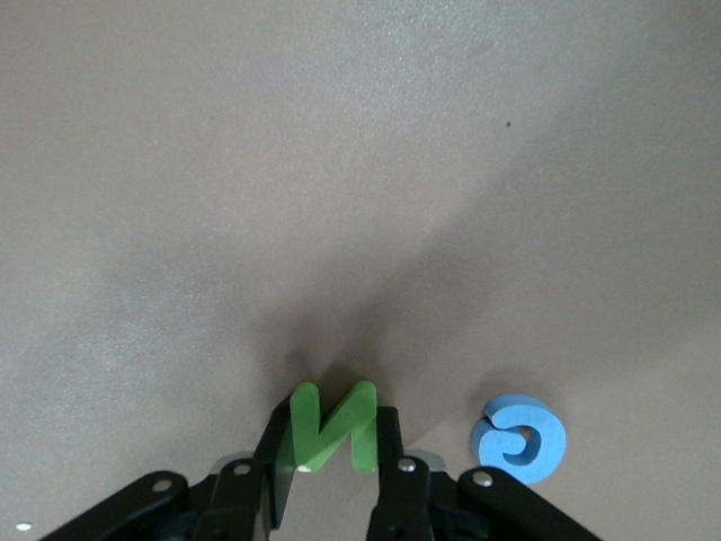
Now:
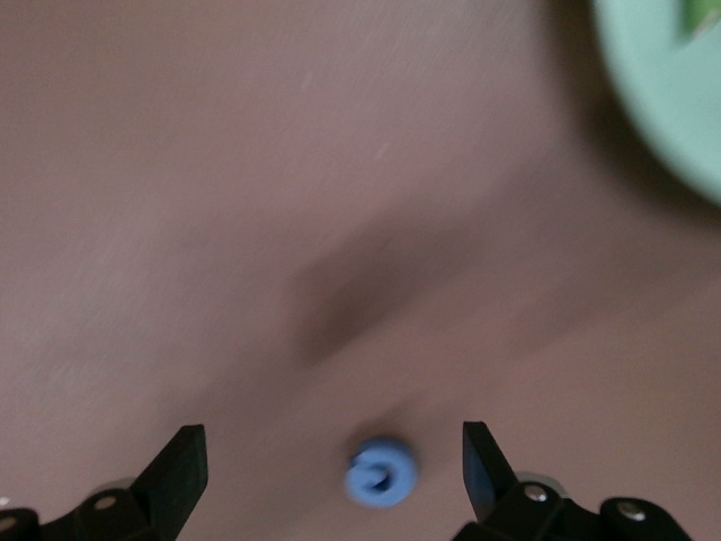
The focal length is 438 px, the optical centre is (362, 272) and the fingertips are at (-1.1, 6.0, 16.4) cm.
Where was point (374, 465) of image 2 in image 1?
[513, 427]
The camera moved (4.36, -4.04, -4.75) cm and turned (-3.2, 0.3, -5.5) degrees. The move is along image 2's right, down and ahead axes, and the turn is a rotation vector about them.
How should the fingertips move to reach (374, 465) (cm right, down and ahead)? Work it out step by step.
In image 1: (513, 427)
Lens distortion: small
Corrected for the turn = (513, 427) rotated by (3.2, -0.3, 5.5) degrees = (494, 413)
Parallax in x = 494 - 374 = 120 px
Pixels from centre = 494 - 362 = 132 px
Depth = (focal length * move right - pixels from centre * move ahead) / parallax = (438 * 4.36 - 132 * (-4.75)) / 120 = (1909.68 - (-627)) / 120 = 2536.68 / 120 = 21.1 cm
Right of the camera = (x - centre x) * depth / focal length = (374 - 362) * 21.1 / 438 = 0.6 cm
Down from the camera = (y - centre y) * depth / focal length = (465 - 272) * 21.1 / 438 = 9.3 cm
From the fingertips = (right, down, depth) - fingertips = (0.6, 9.3, 21.1) - (-1.1, 6.0, 16.4) = (1.7, 3.3, 4.7) cm
Between the fingers? no
